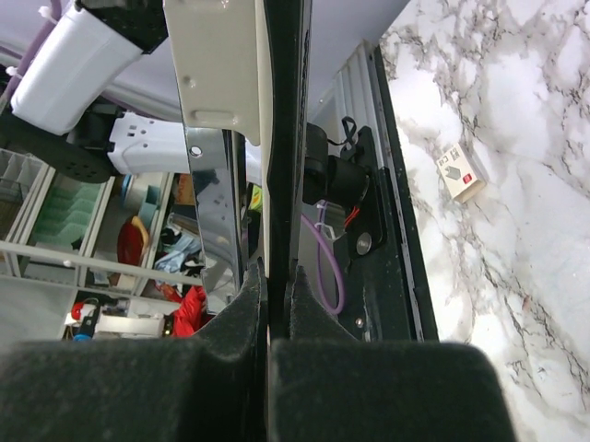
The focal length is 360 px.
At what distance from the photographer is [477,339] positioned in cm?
31.1

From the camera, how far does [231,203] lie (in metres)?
0.11

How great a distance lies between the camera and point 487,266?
1.051ft

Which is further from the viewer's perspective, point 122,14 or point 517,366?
point 517,366

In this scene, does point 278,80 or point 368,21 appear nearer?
point 278,80

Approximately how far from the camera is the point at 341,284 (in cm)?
49.4

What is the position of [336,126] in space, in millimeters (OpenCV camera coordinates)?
(69, -173, 648)

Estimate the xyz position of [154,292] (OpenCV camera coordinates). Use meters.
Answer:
(-0.881, 0.428, 2.219)

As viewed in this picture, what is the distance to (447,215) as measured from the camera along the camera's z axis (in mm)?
374

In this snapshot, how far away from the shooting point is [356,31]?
621 millimetres

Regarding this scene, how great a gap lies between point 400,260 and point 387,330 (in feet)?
0.27

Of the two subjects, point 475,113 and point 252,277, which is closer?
point 252,277

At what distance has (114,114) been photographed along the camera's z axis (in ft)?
1.40

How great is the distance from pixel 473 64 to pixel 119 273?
2.15 metres

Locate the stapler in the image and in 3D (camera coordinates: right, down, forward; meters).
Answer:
(281, 138), at (-0.004, -0.022, 0.094)

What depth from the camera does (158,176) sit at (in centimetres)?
228.3

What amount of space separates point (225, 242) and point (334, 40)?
0.62 metres

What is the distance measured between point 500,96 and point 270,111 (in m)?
0.35
